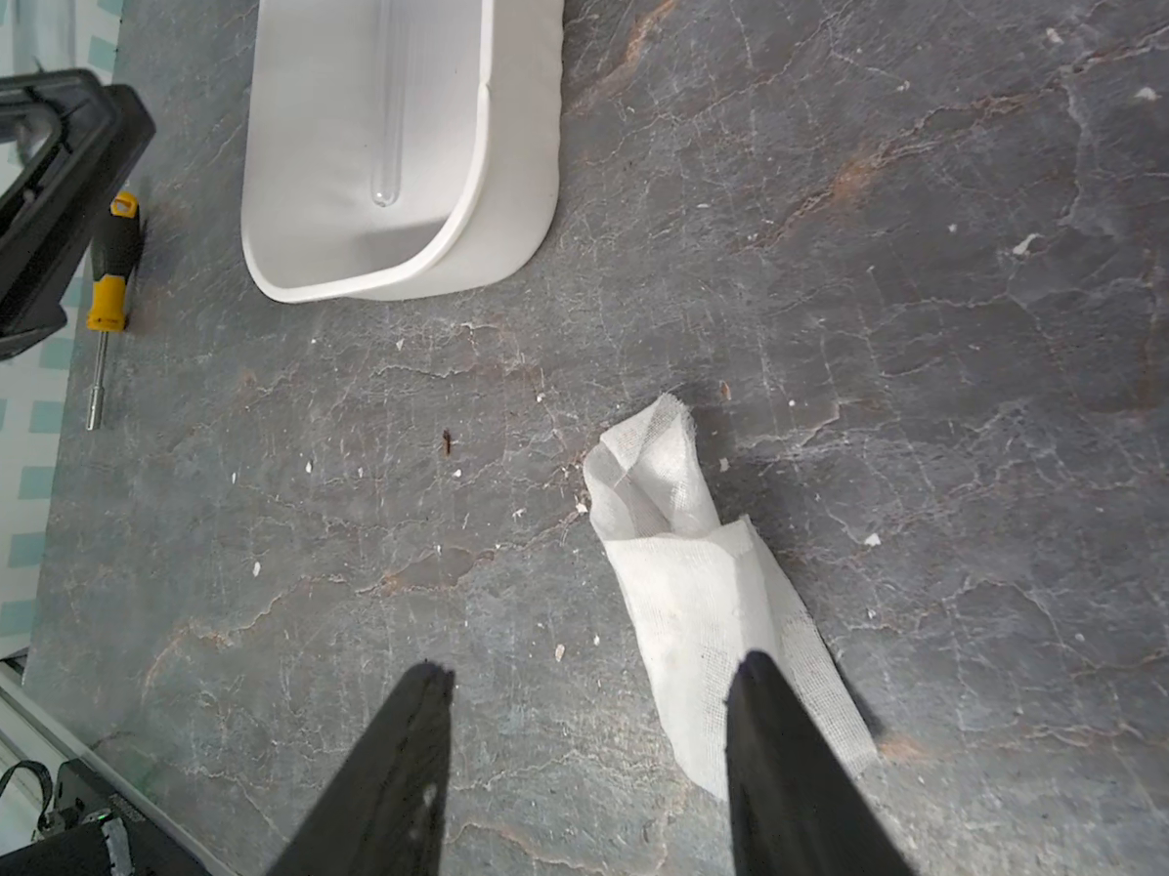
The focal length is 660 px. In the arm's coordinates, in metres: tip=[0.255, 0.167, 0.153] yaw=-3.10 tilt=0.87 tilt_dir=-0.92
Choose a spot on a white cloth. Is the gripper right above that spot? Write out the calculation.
White cloth: at (708, 593)
Where the gripper would land: (835, 594)
Offset right in the picture ≈ -0.027 m
Offset up in the picture ≈ 0.003 m
Picture right, in the arm's axes = (cos(yaw), sin(yaw)) = (cos(-3.10), sin(-3.10)) = (-0.999, -0.042)
Picture up, in the arm's axes = (-sin(yaw), cos(yaw)) = (0.042, -0.999)
Move = offset right * picture right + offset up * picture up = -0.027 * (-0.999, -0.042) + 0.003 * (0.042, -0.999) = (0.027, -0.002) m
Goal = tip + move = (0.255, 0.167) + (0.027, -0.002) = (0.282, 0.165) m
Distance to move = sqrt(0.027^2 + (-0.002)^2) = 0.027 m
Lined up (within 0.02 m)? 0.027 >= 0.02, so no
